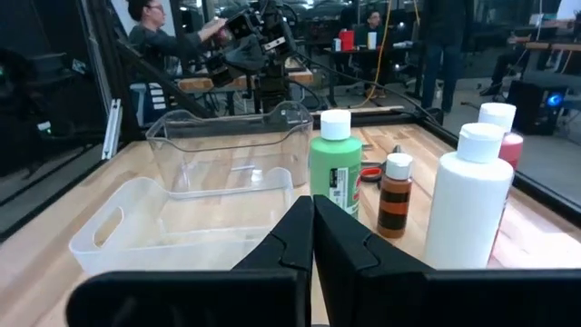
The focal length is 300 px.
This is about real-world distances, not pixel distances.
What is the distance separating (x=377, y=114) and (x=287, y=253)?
792 mm

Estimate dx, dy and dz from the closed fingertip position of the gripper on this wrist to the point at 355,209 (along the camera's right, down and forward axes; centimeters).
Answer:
(5.3, 2.6, 17.5)

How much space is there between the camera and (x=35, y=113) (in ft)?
2.35

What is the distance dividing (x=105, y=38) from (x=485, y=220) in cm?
76.7

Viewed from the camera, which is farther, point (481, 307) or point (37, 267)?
point (37, 267)

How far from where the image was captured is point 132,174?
0.56 m

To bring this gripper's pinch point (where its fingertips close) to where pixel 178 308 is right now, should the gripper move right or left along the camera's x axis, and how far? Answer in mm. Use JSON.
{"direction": "left", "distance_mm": 23}

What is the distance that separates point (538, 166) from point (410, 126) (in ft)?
7.76

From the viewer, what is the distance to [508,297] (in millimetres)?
34

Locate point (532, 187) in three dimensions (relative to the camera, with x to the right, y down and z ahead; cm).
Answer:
(34.8, 3.5, 41.9)

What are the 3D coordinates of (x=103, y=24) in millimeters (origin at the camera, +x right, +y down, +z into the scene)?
(-403, -299, 636)

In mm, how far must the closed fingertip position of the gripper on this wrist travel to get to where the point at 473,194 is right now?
164

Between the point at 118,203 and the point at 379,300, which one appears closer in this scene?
the point at 379,300

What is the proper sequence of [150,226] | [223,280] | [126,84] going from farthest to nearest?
[126,84] > [150,226] > [223,280]

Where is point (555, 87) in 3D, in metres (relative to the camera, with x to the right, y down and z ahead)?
(2.574, -0.727, 2.833)

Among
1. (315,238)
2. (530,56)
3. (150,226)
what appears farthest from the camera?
(530,56)

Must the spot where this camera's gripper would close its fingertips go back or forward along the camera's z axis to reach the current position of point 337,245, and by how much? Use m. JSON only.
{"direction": "back", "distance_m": 0.035}

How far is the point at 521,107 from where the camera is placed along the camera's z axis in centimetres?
310.5

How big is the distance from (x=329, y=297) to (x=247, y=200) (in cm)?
37.8

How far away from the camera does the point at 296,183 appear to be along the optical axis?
48.4 centimetres

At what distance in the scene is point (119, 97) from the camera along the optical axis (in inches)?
27.48

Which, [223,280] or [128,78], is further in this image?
[128,78]

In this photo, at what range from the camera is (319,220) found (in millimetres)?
89

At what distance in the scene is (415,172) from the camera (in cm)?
51.3

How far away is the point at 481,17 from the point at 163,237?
18.594ft

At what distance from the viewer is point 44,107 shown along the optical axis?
0.72 m

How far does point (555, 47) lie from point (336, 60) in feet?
8.16
